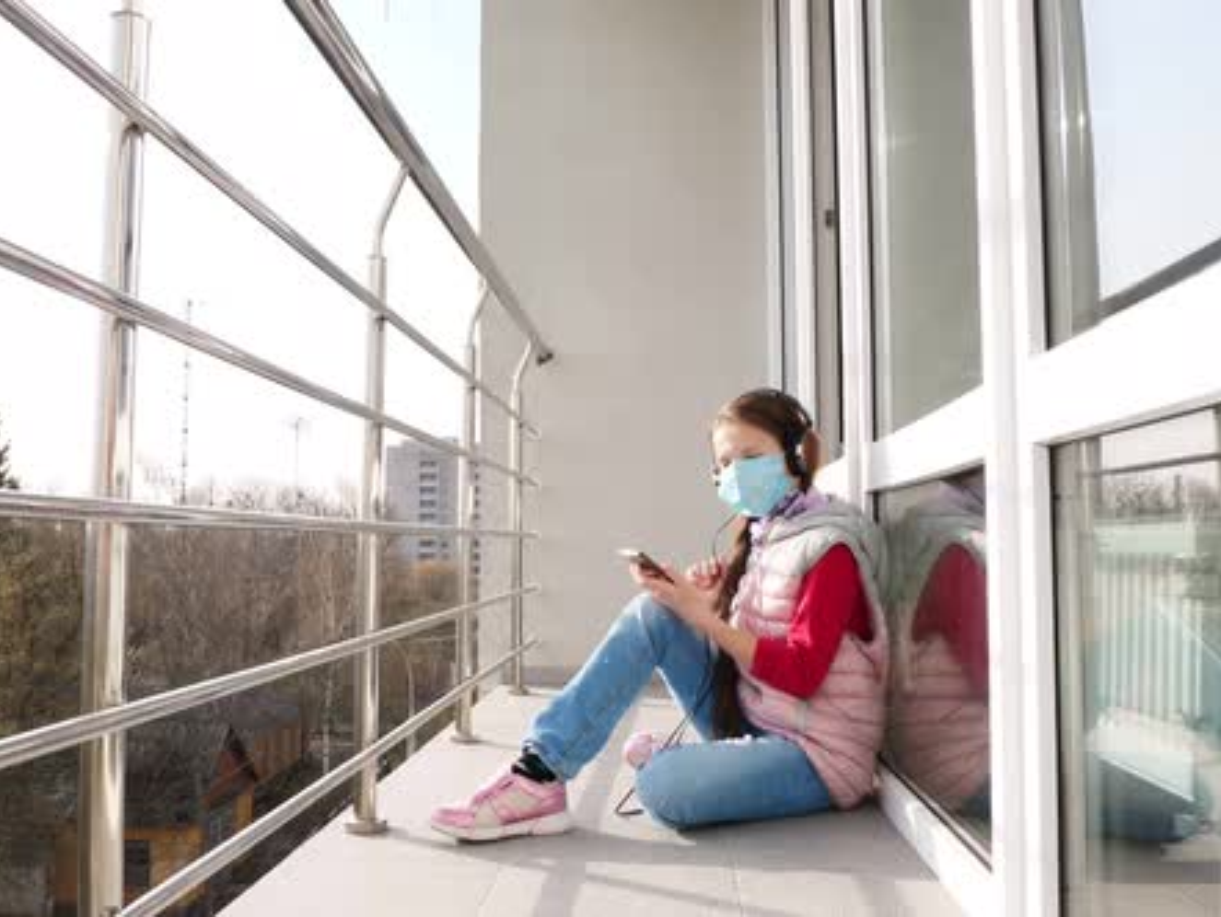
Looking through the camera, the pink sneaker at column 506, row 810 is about 2.3 m away.
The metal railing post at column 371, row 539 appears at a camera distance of 2.4 m.
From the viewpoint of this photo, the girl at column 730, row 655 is 2.5 m away.
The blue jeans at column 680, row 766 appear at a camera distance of 2.4 m.
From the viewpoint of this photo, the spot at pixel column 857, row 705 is 2.4 m away.
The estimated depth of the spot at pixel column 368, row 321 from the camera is 2.5 m.
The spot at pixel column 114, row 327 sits 1.6 m from the camera.
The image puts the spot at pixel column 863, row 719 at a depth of 2.4 m.
